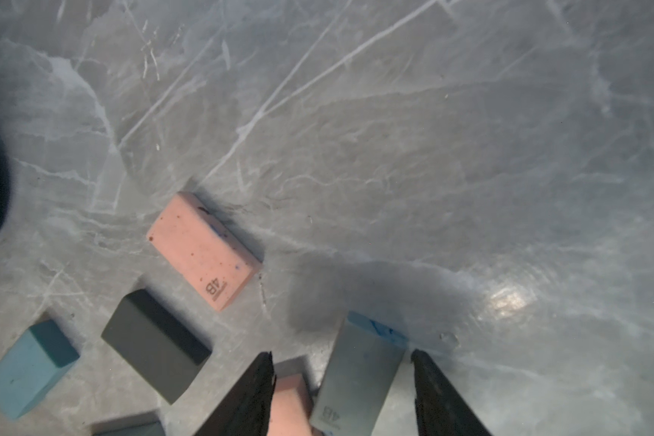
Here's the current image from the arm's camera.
In the photo, the pink eraser at (291, 413) is found to the left of the gripper.
To center the grey eraser at (357, 385) on the tool axis, the gripper moves 5 mm to the right and 12 mm down.
